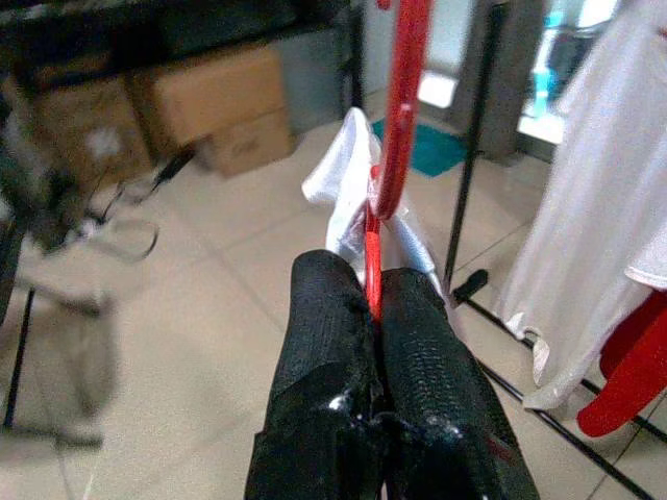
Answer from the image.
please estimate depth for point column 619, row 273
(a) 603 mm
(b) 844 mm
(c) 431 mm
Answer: a
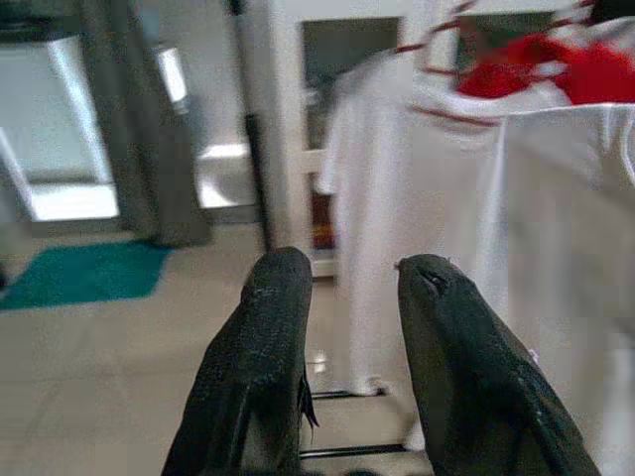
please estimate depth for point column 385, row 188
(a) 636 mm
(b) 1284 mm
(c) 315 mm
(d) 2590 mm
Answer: a
